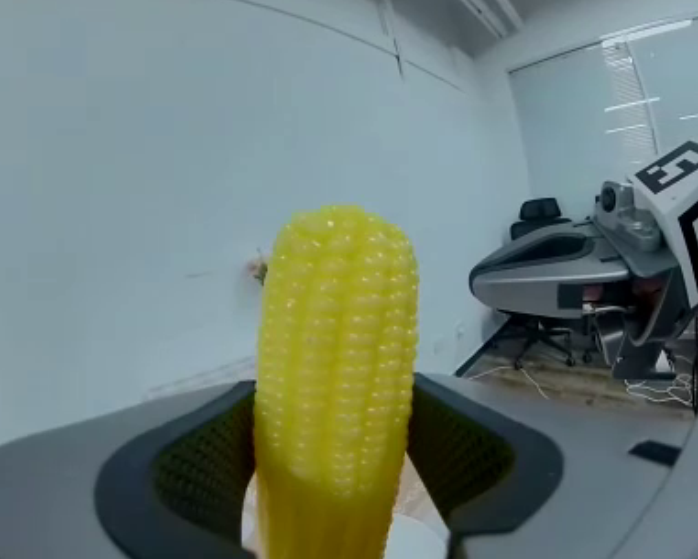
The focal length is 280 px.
Can you tell how much farther the camera is from the point at [455, 327] than from the point at [405, 103]? Round it.
About 1ft.
Roughly how much farther back than the point at [173, 299] is the point at [499, 198]? Round it.
About 5ft.
Need to know the nearer one: the upright corn cob or the point at [513, 374].
The upright corn cob.
